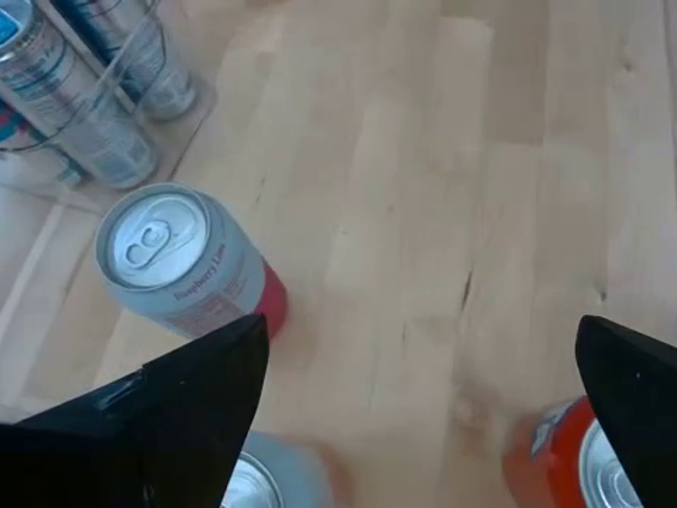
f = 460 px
Not the pixel distance, the real one: how far is point (499, 311) from point (150, 378) in meters? Answer in a sentence.
I get 0.262 metres.
Give me the depth of point (499, 311). Measure in meters. Tell me briefly.
About 0.297 metres.
Who's farther from the camera here, point (604, 82) or point (195, 210)? Tell me briefly.
point (604, 82)
Would you say point (492, 55) sits under 0.51 metres away from the camera? (Y/N)
Y
From the camera's point of view, is point (150, 378) or point (452, 201) farther away? Answer in a sentence.
I'd go with point (452, 201).
Please report the distance between the lens and point (13, 233). Measure in meters. Tell me briefly.
Roughly 0.380 metres from the viewpoint.
